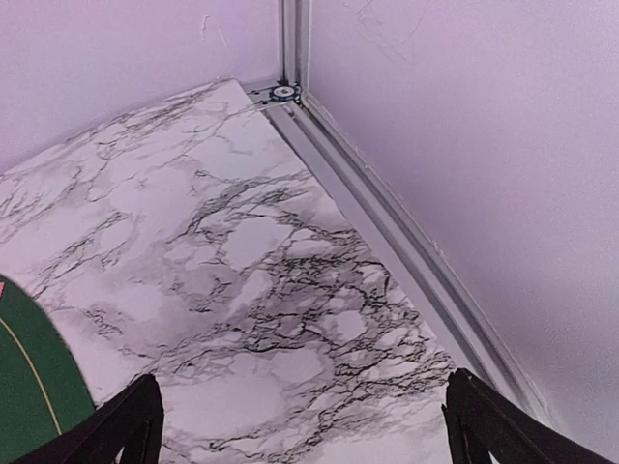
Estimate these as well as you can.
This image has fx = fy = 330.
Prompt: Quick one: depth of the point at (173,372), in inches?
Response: 7.7 in from the camera.

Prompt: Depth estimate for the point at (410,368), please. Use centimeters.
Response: Estimated at 20.0 cm.

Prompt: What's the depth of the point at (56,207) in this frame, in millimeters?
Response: Its depth is about 281 mm.

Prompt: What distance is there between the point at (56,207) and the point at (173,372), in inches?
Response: Around 8.8 in.

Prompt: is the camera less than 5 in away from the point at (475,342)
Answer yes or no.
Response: No.

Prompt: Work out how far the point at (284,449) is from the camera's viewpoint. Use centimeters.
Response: Somewhere near 16.9 cm.

